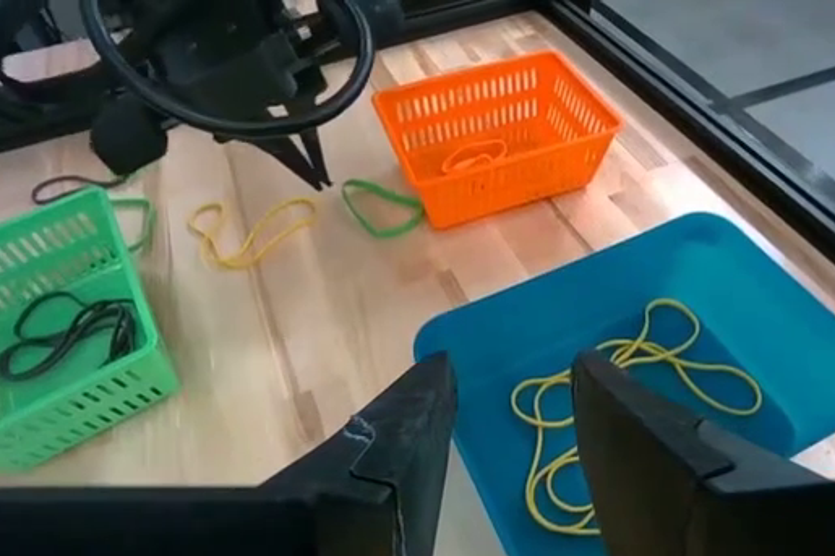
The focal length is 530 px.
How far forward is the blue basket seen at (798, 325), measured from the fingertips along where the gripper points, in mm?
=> 140 millimetres
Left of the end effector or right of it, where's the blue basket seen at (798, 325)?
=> right
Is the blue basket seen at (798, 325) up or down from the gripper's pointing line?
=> down
